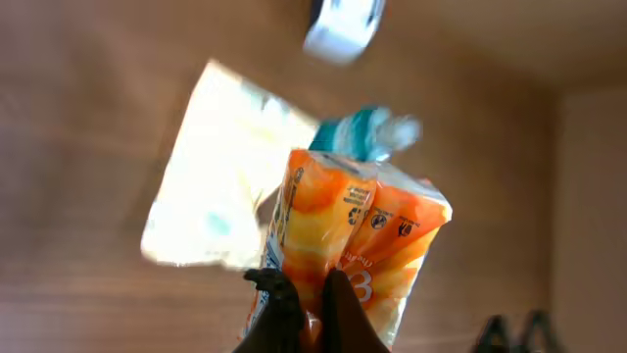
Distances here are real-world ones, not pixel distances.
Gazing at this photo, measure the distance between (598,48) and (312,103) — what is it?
653mm

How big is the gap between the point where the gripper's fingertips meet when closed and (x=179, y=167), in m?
0.29

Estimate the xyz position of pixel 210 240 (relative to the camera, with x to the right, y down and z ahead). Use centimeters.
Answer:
(-12.5, 7.6, 38.0)

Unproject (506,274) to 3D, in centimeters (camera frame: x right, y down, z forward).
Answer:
(43.5, 22.0, 71.6)

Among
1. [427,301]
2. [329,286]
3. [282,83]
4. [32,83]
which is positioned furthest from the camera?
[427,301]

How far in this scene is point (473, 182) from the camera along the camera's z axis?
2.190 ft

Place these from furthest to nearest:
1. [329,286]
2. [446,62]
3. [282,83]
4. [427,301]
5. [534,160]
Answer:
[534,160], [446,62], [427,301], [282,83], [329,286]

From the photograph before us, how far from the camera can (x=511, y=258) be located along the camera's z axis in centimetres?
73.1

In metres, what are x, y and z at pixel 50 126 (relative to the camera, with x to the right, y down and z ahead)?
(-0.265, -0.051, 0.315)

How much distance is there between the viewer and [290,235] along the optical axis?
0.09 meters

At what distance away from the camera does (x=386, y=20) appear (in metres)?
0.56

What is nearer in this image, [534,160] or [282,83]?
[282,83]

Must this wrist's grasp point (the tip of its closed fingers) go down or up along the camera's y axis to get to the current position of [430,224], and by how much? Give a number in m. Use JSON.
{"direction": "up", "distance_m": 0.020}

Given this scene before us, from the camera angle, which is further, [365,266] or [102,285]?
[102,285]

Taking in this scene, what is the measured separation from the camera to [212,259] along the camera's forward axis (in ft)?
1.26

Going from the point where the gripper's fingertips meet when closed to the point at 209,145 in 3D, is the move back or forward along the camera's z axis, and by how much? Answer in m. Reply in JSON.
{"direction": "forward", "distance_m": 0.277}

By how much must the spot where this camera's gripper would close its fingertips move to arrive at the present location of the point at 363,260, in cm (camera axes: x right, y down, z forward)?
(1.6, -0.8, 0.3)

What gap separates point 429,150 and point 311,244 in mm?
563

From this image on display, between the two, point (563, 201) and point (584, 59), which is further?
point (563, 201)

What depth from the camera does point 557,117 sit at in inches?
34.82

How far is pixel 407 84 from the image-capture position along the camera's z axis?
578mm

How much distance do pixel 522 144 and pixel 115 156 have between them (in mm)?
853

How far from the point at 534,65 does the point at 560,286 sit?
55.9cm

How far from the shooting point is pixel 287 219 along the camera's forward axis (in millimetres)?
89

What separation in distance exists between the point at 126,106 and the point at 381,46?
41.0 cm

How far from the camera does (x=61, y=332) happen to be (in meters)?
0.31

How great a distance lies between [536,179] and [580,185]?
0.12 metres
